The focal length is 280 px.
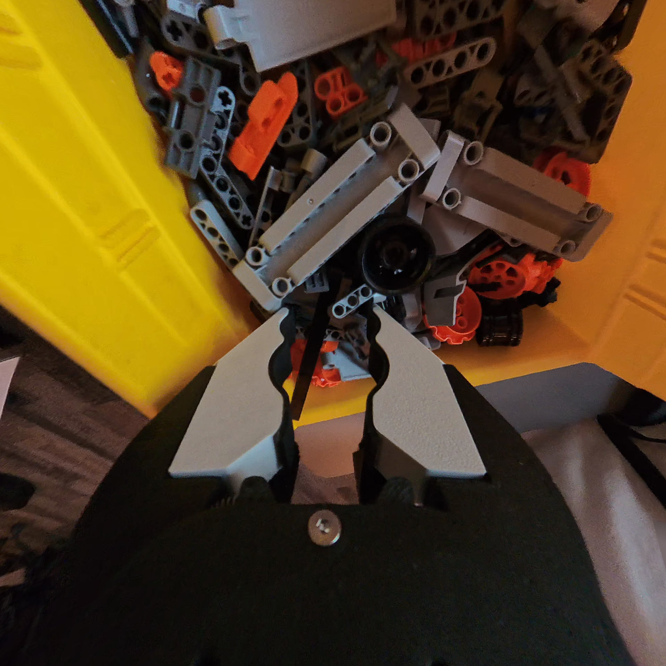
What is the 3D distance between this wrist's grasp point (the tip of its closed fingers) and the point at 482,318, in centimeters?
9.4

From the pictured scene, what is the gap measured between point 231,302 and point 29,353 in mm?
1448

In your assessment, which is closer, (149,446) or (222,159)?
(149,446)

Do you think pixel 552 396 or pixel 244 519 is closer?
pixel 244 519

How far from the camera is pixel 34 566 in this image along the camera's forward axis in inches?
84.31

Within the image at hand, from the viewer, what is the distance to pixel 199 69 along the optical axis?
0.099m

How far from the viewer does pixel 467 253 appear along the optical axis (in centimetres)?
14.2

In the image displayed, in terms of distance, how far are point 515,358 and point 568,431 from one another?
0.798 ft

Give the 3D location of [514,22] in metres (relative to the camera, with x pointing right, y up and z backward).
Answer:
(0.069, 0.118, -0.106)

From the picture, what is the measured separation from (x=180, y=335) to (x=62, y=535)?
3435 mm

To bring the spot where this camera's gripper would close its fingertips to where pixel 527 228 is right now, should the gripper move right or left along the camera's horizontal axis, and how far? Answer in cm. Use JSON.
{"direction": "right", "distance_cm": 8.4}

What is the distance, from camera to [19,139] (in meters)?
0.065

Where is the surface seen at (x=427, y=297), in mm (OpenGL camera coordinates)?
(52, 20, -154)

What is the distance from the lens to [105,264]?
8.0 centimetres

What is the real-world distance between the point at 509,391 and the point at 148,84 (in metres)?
0.332

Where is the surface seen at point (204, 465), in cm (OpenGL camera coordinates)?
(-3.0, -3.1, -6.4)

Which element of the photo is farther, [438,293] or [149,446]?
[438,293]

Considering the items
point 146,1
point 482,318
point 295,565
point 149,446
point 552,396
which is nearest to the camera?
point 295,565

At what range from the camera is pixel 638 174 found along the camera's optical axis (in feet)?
0.388

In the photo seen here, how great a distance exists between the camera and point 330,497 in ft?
7.256

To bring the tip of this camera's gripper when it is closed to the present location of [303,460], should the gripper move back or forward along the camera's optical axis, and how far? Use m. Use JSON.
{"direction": "forward", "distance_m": 0.179}

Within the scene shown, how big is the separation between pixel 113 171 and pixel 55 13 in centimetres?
4.0

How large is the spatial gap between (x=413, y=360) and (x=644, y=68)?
0.142 metres

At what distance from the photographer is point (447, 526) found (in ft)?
0.165

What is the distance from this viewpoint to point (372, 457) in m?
0.077

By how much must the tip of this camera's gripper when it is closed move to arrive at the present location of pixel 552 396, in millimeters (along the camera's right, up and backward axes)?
(227, -80, -135)

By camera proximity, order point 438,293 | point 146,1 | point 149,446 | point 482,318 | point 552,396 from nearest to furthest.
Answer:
point 149,446 → point 146,1 → point 438,293 → point 482,318 → point 552,396
